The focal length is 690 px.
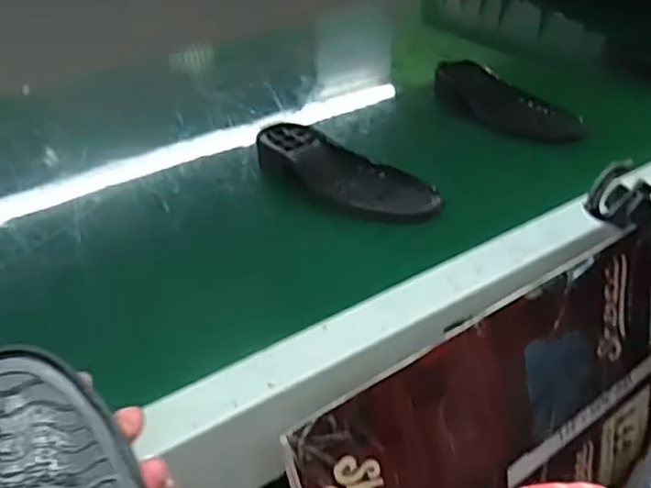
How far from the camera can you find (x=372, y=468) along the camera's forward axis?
0.474 m

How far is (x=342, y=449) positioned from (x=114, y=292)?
253 millimetres

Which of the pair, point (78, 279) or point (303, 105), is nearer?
point (78, 279)

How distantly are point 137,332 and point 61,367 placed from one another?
28.2 centimetres

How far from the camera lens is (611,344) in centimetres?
59.2

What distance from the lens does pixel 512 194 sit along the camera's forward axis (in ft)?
2.188

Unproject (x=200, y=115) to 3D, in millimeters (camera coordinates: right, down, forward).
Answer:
(-149, -153, 820)

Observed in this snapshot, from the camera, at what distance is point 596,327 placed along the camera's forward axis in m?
0.570

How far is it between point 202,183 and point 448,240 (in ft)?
0.812

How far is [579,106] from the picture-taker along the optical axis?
1.260 metres

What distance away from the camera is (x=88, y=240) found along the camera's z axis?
60.8 centimetres

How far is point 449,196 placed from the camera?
0.687m

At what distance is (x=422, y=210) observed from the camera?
62.2cm

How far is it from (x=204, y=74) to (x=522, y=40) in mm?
706

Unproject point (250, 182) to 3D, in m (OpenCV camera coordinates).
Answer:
(-0.073, -0.061, 0.675)

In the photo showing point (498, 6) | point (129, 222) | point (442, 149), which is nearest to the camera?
point (129, 222)

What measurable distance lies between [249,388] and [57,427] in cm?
14.7

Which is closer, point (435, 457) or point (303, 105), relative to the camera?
point (435, 457)

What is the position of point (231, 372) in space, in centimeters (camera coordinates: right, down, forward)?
(-6.1, 8.4, 44.8)

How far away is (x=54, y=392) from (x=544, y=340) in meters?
0.368

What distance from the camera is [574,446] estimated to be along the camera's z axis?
0.621m

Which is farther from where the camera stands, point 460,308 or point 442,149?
point 442,149

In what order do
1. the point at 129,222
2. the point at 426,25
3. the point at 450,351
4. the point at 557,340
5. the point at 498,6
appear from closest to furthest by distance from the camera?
the point at 450,351, the point at 557,340, the point at 129,222, the point at 498,6, the point at 426,25
